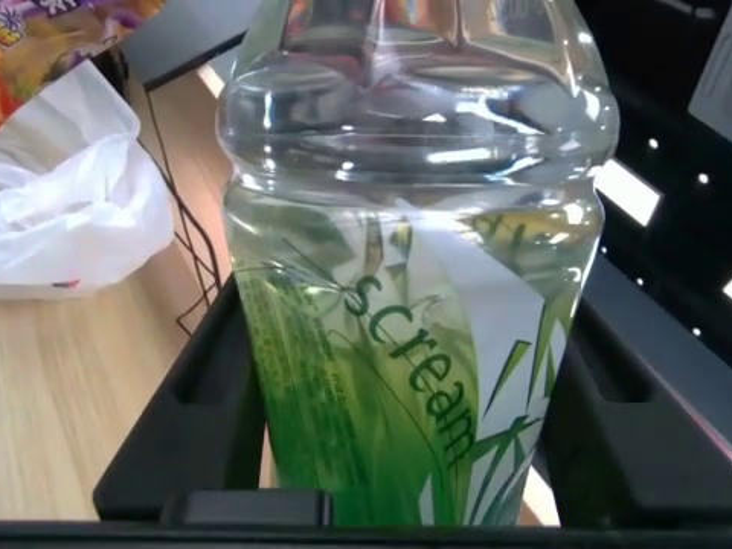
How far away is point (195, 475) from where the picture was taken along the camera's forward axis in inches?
2.71

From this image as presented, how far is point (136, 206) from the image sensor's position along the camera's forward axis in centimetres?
31.3

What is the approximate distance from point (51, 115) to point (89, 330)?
0.17 m

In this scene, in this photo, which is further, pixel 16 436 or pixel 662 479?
pixel 16 436

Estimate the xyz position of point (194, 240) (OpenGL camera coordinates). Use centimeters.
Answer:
(-21.9, 4.4, -63.4)

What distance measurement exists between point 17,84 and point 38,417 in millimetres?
229

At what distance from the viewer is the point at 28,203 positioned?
326 millimetres

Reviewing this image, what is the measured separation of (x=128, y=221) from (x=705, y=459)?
28.3 centimetres

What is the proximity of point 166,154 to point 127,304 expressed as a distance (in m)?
0.38

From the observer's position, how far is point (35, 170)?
0.36 meters

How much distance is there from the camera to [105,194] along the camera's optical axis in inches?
12.90

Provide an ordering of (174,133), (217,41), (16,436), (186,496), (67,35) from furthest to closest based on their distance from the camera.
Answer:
(174,133), (217,41), (67,35), (16,436), (186,496)

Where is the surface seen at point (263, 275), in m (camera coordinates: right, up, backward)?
(-0.016, 0.000, -0.078)

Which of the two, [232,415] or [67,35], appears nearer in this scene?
[232,415]

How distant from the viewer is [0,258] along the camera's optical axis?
0.676 ft

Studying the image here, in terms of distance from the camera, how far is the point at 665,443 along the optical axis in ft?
0.24

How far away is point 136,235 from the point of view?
0.29 metres

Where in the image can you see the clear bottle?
(406,380)
